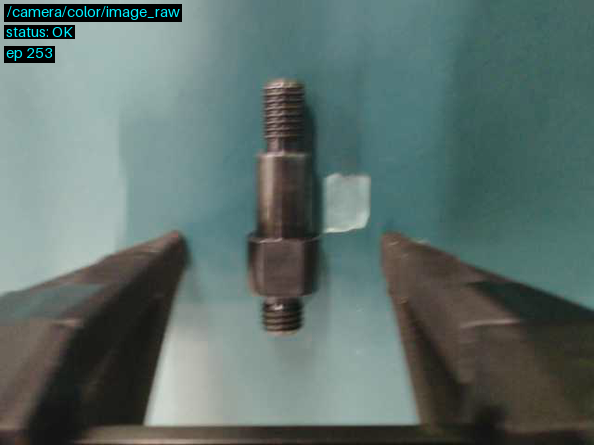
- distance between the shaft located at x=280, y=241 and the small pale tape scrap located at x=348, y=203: 0.025 metres
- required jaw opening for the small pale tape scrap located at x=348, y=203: 0.013 metres
